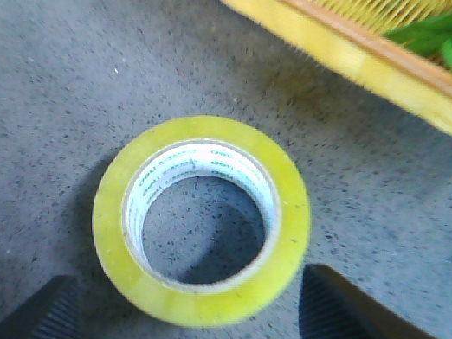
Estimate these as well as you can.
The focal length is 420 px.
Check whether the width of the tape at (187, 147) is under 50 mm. No.
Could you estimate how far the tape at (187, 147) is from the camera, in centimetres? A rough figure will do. 24 cm.
